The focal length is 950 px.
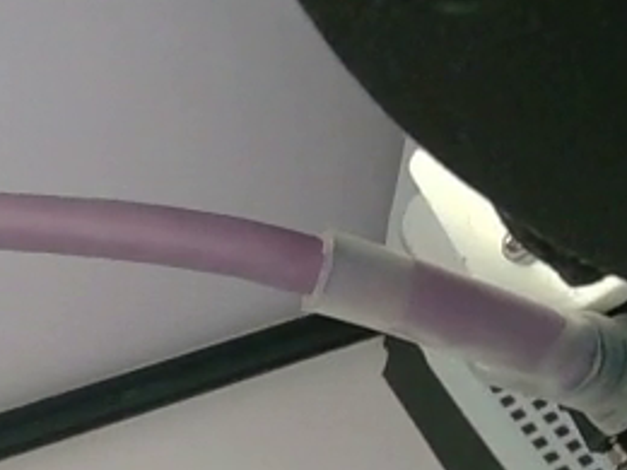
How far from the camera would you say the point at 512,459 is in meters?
0.518

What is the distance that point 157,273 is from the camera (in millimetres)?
751

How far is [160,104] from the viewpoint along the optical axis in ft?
2.090

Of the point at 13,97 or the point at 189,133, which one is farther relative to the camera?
the point at 189,133

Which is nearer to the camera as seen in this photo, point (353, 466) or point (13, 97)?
point (13, 97)

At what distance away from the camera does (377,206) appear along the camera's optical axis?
0.815 meters

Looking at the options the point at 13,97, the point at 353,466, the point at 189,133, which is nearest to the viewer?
the point at 13,97

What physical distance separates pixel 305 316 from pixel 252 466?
0.512 ft

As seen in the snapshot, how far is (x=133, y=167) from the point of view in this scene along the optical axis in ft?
2.162

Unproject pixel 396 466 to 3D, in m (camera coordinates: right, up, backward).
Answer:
(0.071, -0.199, -0.807)

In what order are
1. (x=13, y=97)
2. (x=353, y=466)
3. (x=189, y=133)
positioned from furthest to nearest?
(x=353, y=466) > (x=189, y=133) > (x=13, y=97)

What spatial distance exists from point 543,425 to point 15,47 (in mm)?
372

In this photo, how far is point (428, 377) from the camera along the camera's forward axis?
80.2 centimetres

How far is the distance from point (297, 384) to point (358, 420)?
64 millimetres

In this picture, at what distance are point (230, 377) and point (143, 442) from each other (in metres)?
0.099

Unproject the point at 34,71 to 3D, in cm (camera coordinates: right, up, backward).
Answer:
(-16.9, 9.9, -57.7)

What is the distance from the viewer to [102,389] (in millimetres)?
799

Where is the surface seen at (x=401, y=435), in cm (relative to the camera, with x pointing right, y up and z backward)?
(7.7, -17.6, -83.1)

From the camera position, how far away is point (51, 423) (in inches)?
30.51

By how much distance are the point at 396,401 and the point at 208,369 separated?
0.565 feet

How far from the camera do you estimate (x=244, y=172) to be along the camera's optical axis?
2.342 feet

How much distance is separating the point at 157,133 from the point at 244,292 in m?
0.207
